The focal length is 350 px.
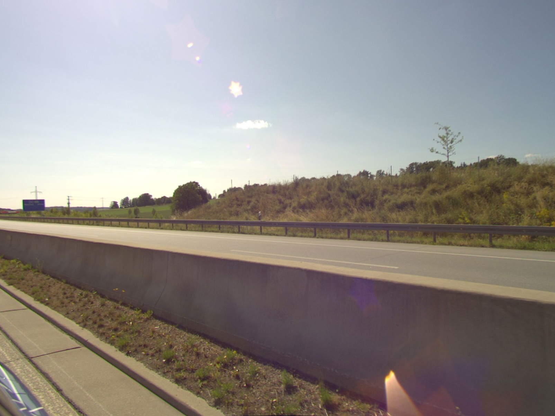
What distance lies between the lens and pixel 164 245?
14232mm

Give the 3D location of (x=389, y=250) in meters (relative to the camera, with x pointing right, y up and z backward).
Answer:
(3.78, -1.37, -11.58)

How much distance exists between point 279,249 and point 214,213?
20861mm

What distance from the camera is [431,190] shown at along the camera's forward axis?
20.6 m

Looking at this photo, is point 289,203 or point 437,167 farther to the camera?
point 289,203

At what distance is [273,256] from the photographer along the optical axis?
33.7 feet

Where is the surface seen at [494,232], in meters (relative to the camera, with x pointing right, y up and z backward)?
(7.84, -0.85, -12.36)

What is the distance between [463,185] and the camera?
1906 cm

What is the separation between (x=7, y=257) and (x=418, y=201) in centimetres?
1869

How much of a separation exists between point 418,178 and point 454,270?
16108 millimetres

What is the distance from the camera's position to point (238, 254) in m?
10.8

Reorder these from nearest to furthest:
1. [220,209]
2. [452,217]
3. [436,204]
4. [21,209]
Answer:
[452,217]
[436,204]
[220,209]
[21,209]

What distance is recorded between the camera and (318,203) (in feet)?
81.6

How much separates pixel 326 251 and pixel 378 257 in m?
2.18

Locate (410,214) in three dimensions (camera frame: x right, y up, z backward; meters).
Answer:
(7.43, -0.33, -19.15)

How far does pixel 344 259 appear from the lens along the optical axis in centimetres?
927

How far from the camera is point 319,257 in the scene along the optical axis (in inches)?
389

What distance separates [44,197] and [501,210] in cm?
8348

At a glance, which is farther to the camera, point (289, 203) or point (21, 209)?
point (21, 209)

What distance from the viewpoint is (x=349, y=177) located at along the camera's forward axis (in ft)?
86.8

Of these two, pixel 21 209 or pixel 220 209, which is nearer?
pixel 220 209

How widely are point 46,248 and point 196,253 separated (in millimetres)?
3941

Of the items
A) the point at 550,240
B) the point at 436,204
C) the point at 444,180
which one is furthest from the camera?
the point at 444,180
